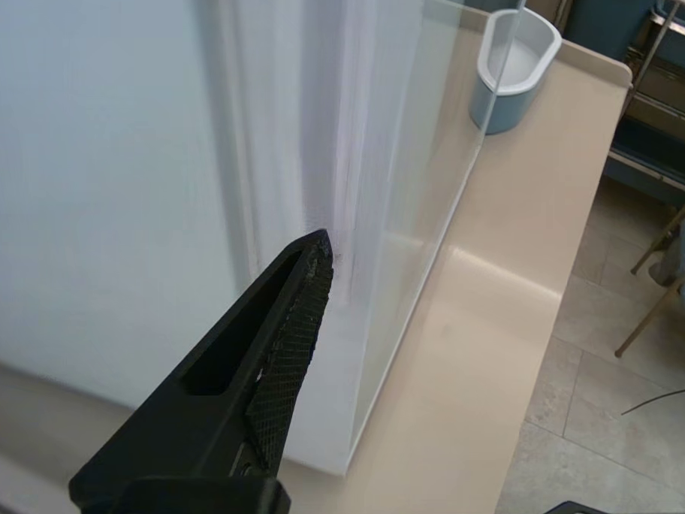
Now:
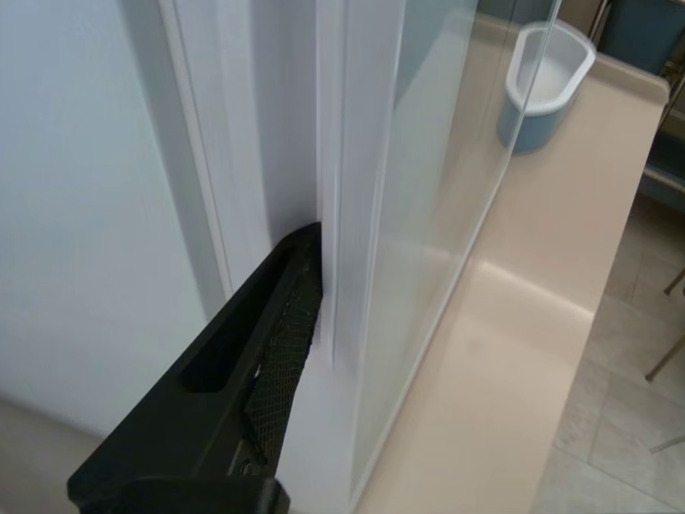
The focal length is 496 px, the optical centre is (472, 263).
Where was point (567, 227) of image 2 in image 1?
[539, 203]
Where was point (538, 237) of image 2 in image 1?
[512, 213]
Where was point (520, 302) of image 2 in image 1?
[498, 272]
